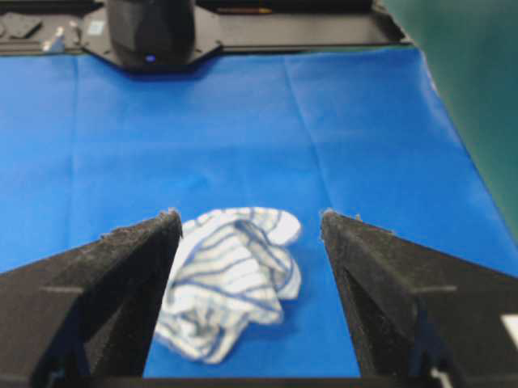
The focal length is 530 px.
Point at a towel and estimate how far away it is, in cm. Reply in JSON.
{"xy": [231, 276], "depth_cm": 44.8}
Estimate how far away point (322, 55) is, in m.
0.806
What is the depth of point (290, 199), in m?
0.584
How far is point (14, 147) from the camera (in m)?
0.603
